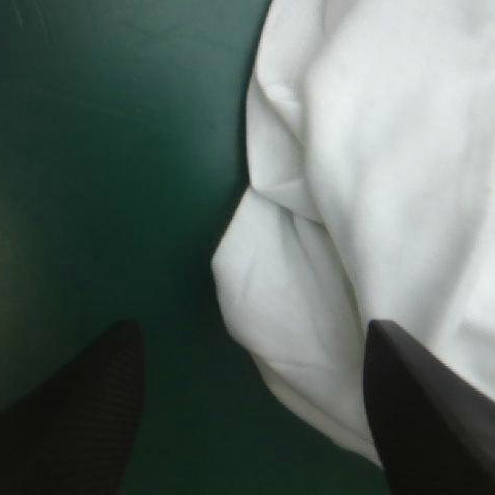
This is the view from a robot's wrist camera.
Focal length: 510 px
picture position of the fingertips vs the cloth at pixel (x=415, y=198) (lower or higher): lower
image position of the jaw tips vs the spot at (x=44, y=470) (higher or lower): higher
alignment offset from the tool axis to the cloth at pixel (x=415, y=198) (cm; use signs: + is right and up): [4.2, 3.0]
